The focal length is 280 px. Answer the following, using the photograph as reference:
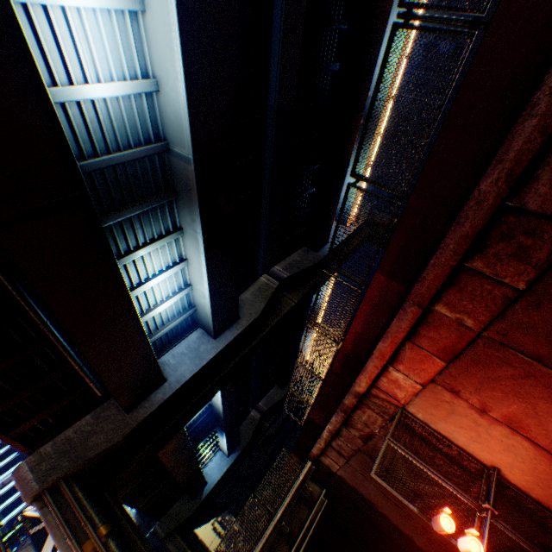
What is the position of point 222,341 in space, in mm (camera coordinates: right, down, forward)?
(-3159, 3816, 16172)

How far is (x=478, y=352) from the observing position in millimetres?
5691

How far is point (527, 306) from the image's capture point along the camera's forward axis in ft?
15.4

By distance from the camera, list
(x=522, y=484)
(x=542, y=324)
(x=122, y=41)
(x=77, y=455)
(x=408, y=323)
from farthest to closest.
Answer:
(x=77, y=455) → (x=122, y=41) → (x=522, y=484) → (x=408, y=323) → (x=542, y=324)

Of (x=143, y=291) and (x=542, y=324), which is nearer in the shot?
(x=542, y=324)

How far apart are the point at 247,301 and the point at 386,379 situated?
1191 centimetres

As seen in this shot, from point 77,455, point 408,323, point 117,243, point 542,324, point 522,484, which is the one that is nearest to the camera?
point 542,324

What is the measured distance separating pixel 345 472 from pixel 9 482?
56.0 metres

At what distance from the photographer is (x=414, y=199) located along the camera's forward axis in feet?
16.8

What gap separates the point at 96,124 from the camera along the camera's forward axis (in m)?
7.83

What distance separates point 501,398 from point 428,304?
2566 millimetres

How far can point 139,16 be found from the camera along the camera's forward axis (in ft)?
24.1

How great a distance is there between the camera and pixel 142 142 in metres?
8.98

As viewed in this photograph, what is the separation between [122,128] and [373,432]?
508 inches

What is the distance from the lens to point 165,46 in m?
7.36

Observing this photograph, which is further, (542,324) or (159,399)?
(159,399)

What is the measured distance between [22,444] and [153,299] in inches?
289

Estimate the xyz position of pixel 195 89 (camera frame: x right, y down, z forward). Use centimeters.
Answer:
(-232, -536, 793)

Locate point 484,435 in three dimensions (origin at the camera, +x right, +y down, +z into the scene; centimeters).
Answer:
(506, 387, 671)

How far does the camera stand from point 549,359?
490 cm

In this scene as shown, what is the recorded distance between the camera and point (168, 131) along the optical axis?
29.8 ft

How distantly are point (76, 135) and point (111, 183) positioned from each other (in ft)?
5.38

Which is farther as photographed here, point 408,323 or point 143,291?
point 143,291
